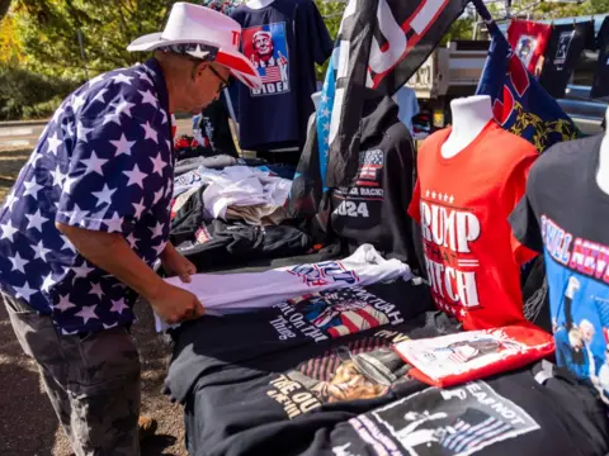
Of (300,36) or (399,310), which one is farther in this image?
(300,36)

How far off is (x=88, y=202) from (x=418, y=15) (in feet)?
4.44

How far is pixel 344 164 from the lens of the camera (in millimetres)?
2022

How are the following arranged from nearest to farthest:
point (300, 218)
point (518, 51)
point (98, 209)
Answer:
point (98, 209) < point (300, 218) < point (518, 51)

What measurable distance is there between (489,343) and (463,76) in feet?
20.6

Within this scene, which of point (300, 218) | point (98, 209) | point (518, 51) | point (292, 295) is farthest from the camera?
point (518, 51)

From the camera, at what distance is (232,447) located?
130 cm

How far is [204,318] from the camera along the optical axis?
201cm

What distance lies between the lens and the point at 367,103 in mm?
2326

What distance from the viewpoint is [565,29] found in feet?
17.6

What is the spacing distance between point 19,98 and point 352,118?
21219 millimetres

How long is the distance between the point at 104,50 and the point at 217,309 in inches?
511

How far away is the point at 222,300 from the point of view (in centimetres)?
207

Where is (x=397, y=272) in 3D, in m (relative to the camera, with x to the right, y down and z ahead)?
(0.40, 0.19, 2.26)

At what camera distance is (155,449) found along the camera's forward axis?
2596 mm

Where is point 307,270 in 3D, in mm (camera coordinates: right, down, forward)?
(16, 184, 2324)

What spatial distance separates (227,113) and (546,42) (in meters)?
2.61

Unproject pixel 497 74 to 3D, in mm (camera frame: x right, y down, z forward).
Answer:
(829, -660, 2238)

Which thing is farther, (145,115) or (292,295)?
(292,295)

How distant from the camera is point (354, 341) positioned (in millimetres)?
1843

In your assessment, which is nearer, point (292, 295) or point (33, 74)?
point (292, 295)

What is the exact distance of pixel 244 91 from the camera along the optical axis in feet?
12.3

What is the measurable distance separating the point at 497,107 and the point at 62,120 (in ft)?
5.48
